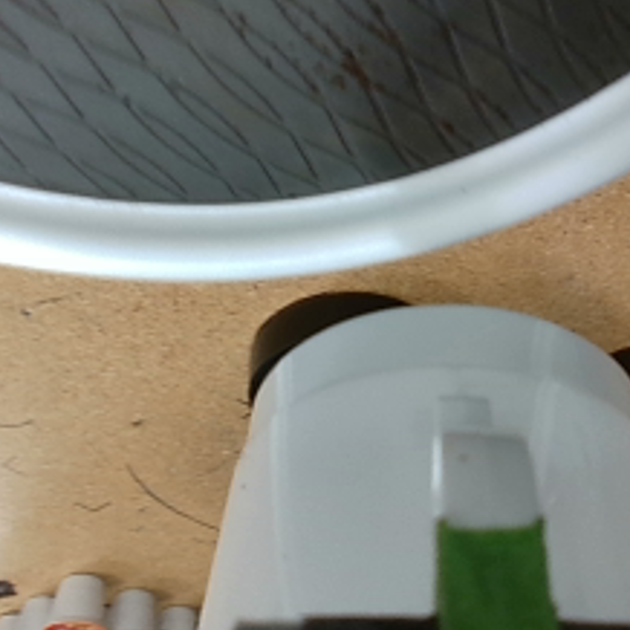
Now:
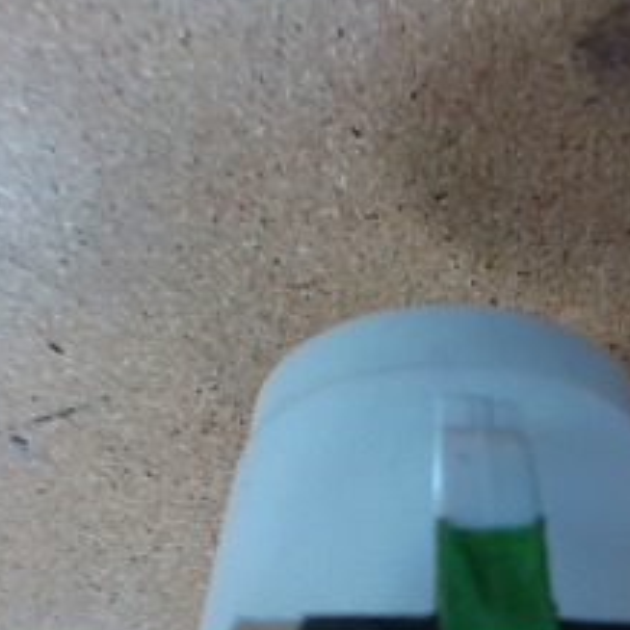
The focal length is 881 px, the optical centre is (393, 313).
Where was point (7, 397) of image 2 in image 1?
[21, 291]
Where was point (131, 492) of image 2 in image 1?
[90, 341]
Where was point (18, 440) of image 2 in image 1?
[25, 312]
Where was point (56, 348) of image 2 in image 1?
hidden
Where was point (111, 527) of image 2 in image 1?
[76, 359]
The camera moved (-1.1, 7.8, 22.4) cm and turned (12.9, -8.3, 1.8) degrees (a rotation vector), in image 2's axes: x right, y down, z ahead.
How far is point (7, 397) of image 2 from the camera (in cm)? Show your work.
Match in image 1: (21, 291)
Lens distortion: small
Without the rotation = (21, 291) rotated by (-12.9, 8.3, -1.8) degrees = (161, 498)
Parallax in x = 161 - 7 = 154 px
Pixels from centre = 161 - 393 = -232 px
Depth = (focal length · move right - pixels from centre · move ahead) / parallax = (881 · (-1.1) - (-232) · 22.4) / 154 = (-969.1 - (-5196.8)) / 154 = 4227.7 / 154 = 27.5 cm
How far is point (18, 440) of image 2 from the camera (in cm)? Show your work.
Match in image 1: (25, 312)
Lens distortion: small
Without the rotation = (25, 312) rotated by (-12.9, 8.3, -1.8) degrees = (163, 519)
Parallax in x = 163 - 18 = 145 px
Pixels from centre = 163 - 393 = -230 px
Depth = (focal length · move right - pixels from centre · move ahead) / parallax = (881 · (-1.1) - (-230) · 22.4) / 145 = (-969.1 - (-5152)) / 145 = 4182.9 / 145 = 28.8 cm
